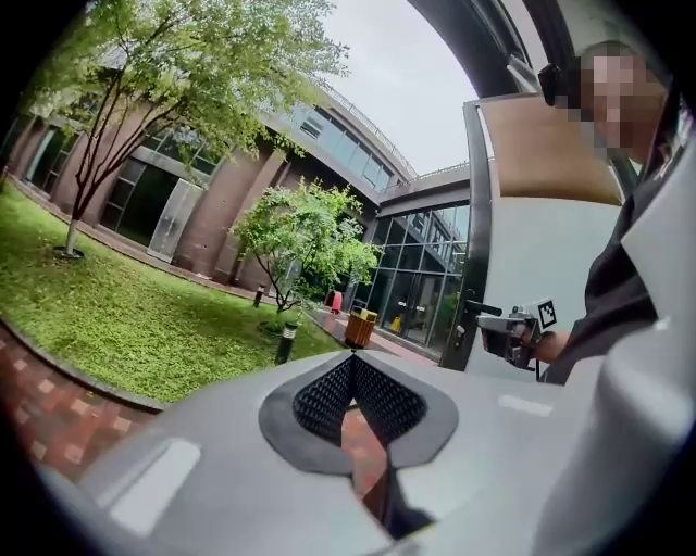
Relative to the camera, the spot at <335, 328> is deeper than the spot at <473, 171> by 3.63 m.
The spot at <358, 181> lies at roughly 6.72 m from the camera.
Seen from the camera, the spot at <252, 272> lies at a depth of 5.05 m.
